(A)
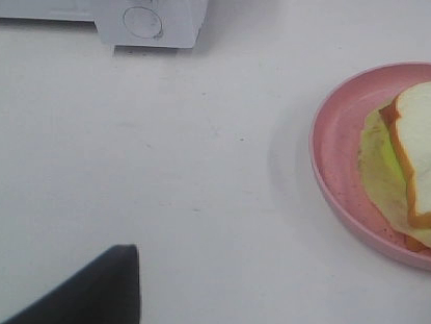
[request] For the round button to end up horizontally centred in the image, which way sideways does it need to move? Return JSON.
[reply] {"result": "right"}
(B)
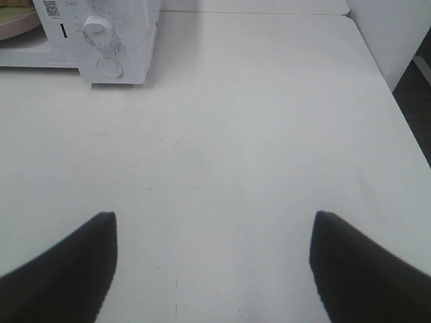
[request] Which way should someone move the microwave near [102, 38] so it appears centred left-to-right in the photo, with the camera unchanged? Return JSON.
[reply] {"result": "right"}
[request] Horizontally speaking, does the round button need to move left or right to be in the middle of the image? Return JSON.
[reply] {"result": "right"}
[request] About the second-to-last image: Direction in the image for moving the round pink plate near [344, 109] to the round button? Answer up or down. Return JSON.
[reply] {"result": "up"}
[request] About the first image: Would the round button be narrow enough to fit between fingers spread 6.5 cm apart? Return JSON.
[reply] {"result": true}
